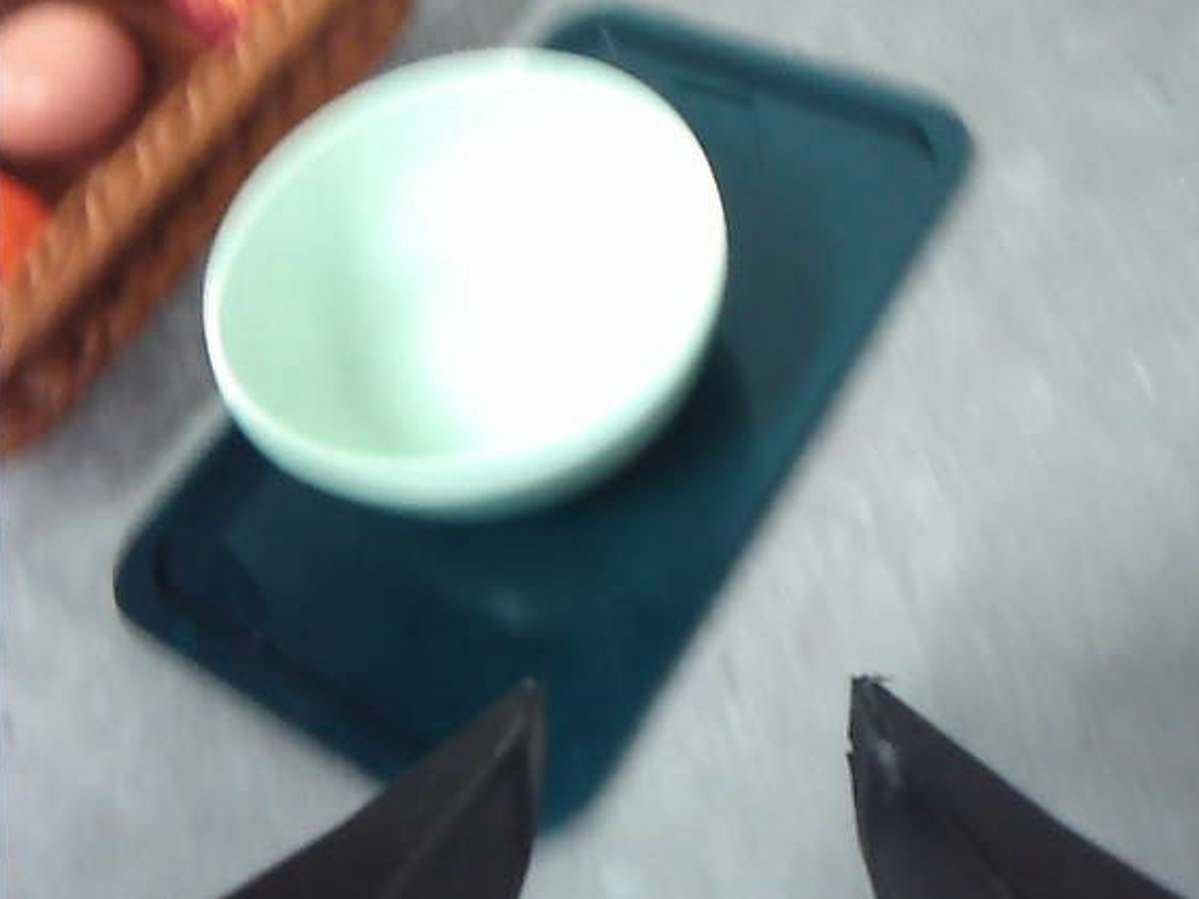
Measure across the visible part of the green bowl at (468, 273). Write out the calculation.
Physical span ≈ 13.4 cm
Edge pixels: (205, 283), (723, 283)
Span in the image = 723 - 205 = 518 px
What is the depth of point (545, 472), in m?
0.229
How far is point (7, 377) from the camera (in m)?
0.279
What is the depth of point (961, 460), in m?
0.271
